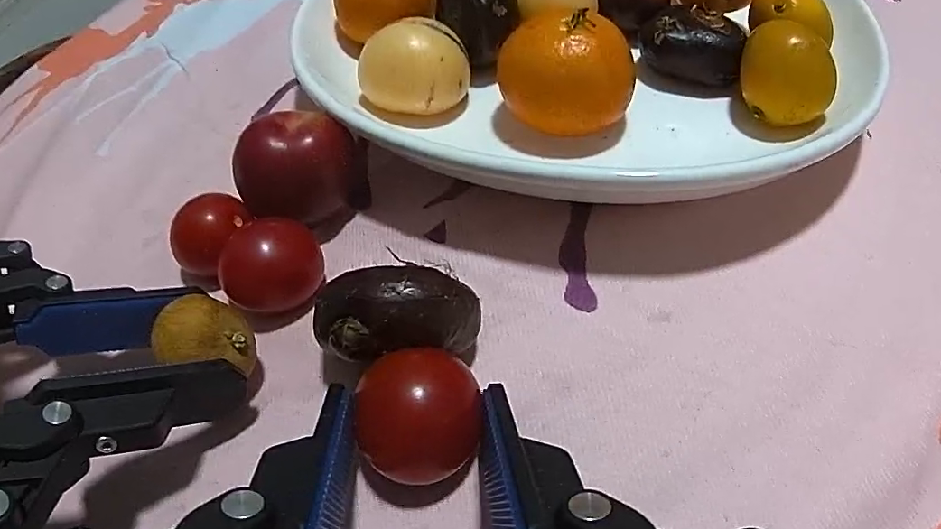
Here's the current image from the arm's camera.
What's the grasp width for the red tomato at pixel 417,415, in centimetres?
It measures about 2.7 centimetres.
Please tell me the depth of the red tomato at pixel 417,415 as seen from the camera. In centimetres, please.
It's 10.9 centimetres away.
